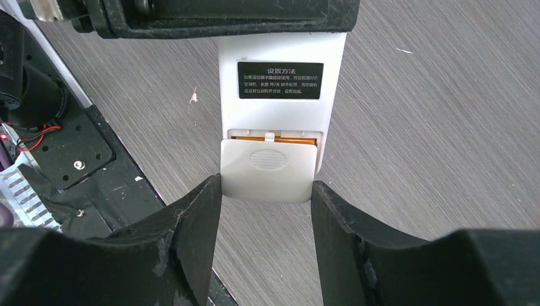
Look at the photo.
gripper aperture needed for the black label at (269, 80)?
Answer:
0.6 inches
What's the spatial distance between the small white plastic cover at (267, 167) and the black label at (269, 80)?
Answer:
1.8 inches
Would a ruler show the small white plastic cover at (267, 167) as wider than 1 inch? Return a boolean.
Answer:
true
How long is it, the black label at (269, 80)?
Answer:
1.4 inches
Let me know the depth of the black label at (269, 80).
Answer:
4.7 inches
